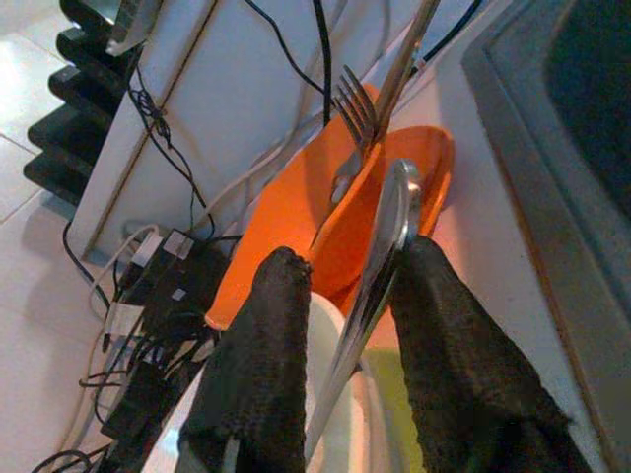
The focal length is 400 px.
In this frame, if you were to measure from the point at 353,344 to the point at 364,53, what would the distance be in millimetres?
371

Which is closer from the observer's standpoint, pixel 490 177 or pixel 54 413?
pixel 490 177

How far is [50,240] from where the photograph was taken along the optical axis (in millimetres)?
652

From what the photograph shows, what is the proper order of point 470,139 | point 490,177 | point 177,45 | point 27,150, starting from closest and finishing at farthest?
point 490,177 < point 470,139 < point 177,45 < point 27,150

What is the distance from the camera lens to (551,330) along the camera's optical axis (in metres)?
0.138

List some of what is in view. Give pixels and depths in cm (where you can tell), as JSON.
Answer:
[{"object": "orange bowl", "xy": [324, 213]}, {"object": "silver utensil", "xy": [380, 265], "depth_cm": 9.4}]

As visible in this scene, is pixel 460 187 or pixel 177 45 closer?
pixel 460 187

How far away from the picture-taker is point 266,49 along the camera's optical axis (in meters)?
0.400

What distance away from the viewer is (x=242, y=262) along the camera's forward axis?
342 millimetres

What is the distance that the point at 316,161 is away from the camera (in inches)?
13.58

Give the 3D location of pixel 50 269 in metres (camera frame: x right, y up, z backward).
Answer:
(-0.427, -0.051, -0.630)

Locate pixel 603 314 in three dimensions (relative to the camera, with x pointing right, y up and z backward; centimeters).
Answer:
(9.4, -2.5, -12.8)

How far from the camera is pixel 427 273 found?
0.261 feet

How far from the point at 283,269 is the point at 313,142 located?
0.278 m

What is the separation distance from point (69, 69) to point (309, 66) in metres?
0.361

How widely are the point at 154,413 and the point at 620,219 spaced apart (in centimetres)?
40.4

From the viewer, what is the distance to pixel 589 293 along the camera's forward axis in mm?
136

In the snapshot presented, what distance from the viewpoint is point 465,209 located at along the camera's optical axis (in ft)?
0.710
